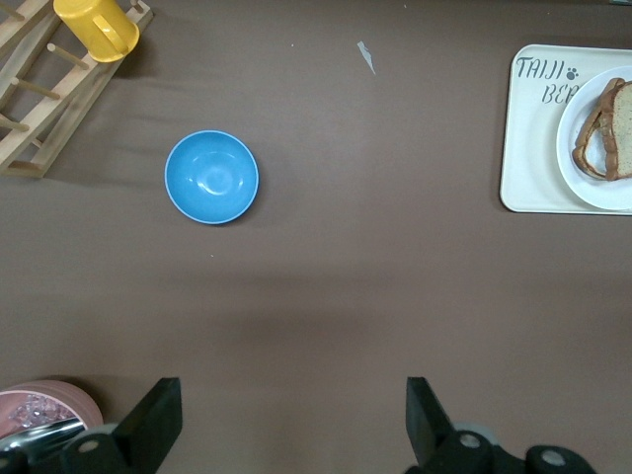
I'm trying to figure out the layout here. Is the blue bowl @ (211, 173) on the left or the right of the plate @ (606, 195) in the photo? left
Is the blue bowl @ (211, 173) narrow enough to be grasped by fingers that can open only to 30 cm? yes
